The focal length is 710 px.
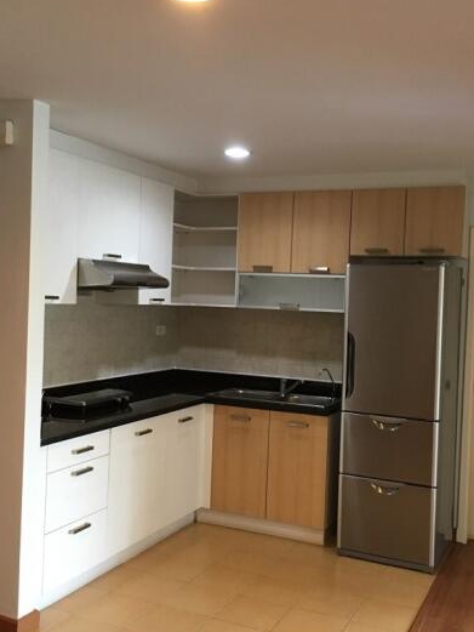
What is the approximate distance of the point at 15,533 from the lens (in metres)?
3.18

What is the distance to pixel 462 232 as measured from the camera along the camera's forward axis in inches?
169

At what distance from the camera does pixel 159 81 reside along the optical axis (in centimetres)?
275

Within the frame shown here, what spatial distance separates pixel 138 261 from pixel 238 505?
5.60 feet

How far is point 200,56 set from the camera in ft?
8.00

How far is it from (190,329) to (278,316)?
28.7 inches

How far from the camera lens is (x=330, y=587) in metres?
3.84

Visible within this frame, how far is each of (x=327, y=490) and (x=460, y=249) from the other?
1.69 meters

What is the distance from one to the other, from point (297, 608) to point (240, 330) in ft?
7.19

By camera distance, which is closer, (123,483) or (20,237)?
(20,237)

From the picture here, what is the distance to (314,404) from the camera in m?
4.67

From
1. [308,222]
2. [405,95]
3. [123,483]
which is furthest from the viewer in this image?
[308,222]

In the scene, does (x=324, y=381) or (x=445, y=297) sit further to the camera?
(x=324, y=381)

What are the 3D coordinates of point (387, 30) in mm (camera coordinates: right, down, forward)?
(452, -856, 2145)

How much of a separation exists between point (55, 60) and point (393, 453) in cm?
281

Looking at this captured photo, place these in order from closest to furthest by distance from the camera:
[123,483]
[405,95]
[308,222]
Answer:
[405,95] < [123,483] < [308,222]

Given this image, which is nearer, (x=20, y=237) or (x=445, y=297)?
(x=20, y=237)

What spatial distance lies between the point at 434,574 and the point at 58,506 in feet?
7.04

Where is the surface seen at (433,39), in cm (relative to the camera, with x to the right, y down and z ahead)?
(60, -85, 219)

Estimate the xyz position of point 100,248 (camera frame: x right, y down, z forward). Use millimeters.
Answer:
(-757, -375, 3956)

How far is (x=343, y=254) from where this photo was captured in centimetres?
457

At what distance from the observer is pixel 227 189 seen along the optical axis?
4.94 metres

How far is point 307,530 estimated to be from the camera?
4.51m
